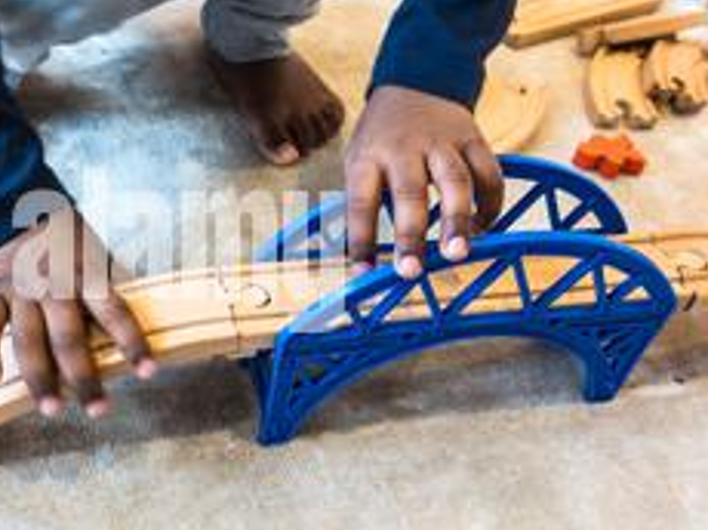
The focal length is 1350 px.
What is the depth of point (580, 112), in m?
0.794
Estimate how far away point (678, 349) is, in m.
0.667
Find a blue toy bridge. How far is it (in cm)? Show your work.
Position in the image: (423, 318)
Endpoints: (247, 362), (647, 257)
Apparent size = sqrt((647 - 247)^2 + (362 - 257)^2) = 414 px
Actual size ≈ 18.3 cm
Distance = focal length * actual size / apparent size = 1350 * 18.3 / 414 = 59.7 cm
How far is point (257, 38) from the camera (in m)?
0.747
